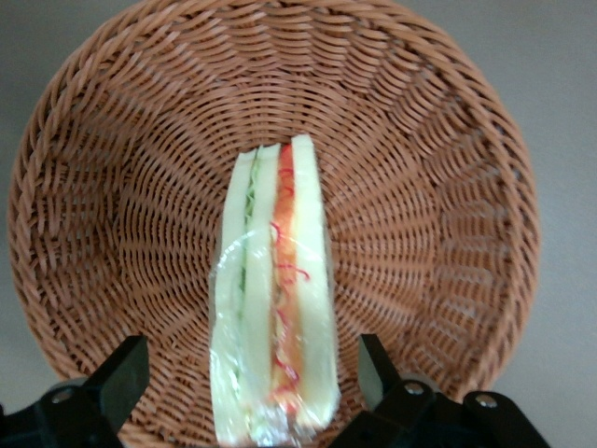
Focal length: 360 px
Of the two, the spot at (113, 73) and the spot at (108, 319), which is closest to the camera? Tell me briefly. The nearer one is the spot at (113, 73).
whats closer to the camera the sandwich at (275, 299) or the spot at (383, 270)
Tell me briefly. The sandwich at (275, 299) is in front.
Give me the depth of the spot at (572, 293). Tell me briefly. It's about 25.4 centimetres away.
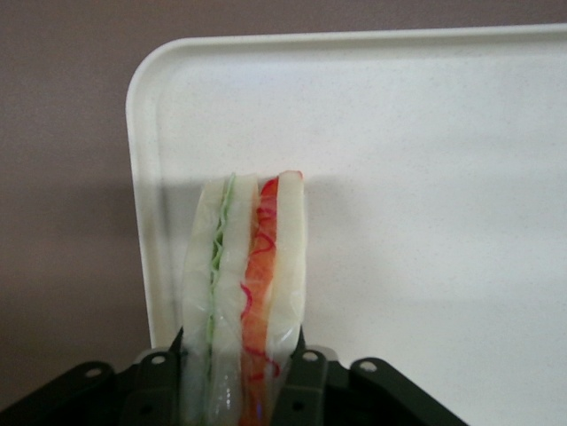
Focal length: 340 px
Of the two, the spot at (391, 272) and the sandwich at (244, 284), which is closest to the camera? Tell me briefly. The nearer one is the sandwich at (244, 284).
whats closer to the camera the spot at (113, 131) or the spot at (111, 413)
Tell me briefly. The spot at (111, 413) is in front.
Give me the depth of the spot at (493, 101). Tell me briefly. It's about 17.0 centimetres away.
